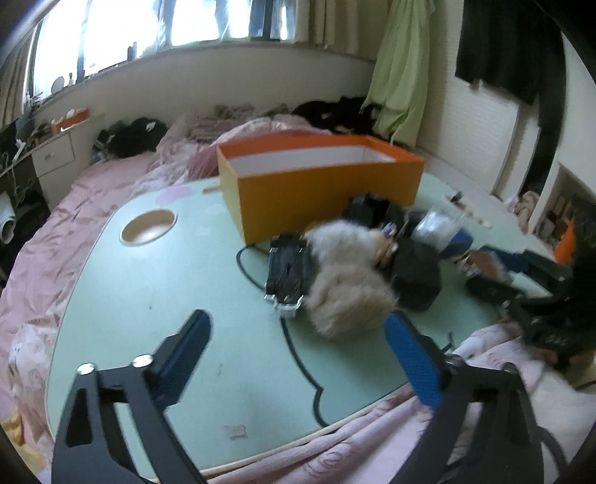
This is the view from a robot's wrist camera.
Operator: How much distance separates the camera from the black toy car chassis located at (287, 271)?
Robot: ~155 mm.
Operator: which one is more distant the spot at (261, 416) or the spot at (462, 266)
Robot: The spot at (462, 266).
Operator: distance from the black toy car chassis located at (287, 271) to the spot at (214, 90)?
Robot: ~1257 mm.
